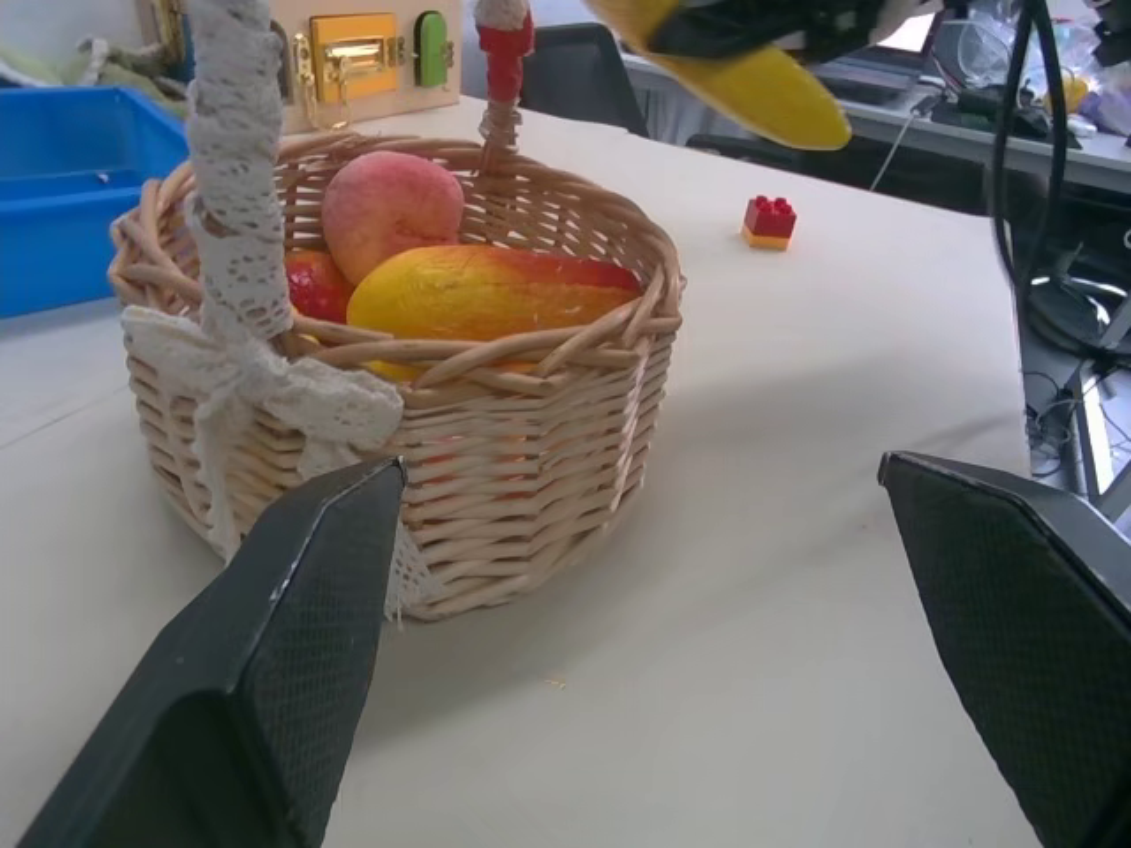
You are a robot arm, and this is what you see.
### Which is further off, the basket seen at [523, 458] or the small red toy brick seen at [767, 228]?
The small red toy brick is further.

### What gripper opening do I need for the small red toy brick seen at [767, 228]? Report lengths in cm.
I'd put it at 3.6 cm.

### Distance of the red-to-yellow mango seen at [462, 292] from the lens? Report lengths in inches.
It's roughly 9.6 in from the lens.

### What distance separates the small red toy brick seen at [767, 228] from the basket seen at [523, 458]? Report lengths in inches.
~17.0 in

